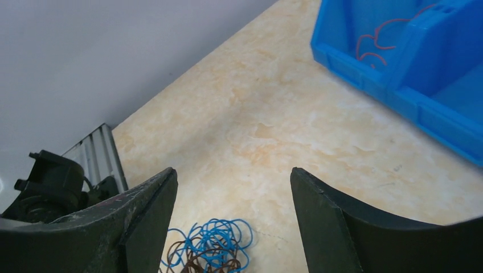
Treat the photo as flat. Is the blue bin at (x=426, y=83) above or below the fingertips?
The blue bin at (x=426, y=83) appears above the fingertips in the photo.
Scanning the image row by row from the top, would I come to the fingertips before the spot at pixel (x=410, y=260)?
Yes.
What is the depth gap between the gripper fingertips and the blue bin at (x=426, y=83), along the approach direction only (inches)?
6.0 inches more.
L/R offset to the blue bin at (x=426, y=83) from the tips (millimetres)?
That's 221 millimetres to the right.
